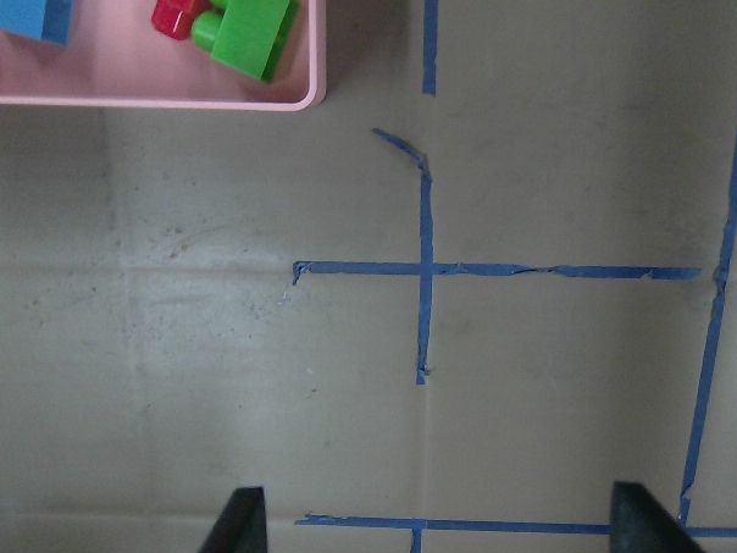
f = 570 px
1. What translation of the gripper, in its own frame, lands the fingertips on the green block, in centimetres? Round it. Return JSON. Count right and down and forward as positive.
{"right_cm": -11, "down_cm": -21, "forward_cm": 25}
